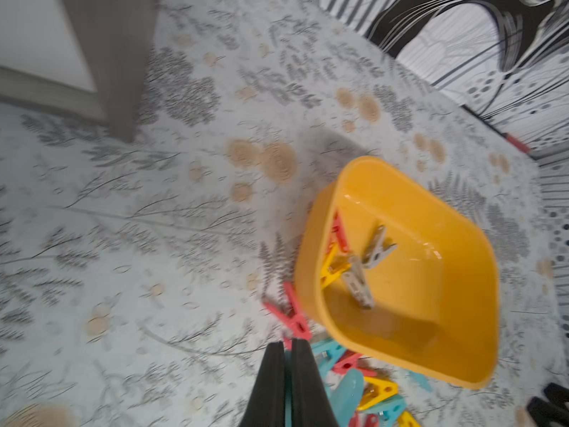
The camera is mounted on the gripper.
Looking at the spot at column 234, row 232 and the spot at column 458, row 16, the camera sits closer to the spot at column 234, row 232.
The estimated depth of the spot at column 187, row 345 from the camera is nineteen centimetres.
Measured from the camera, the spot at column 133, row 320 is eighteen centimetres away.
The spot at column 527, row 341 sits forty centimetres from the camera.
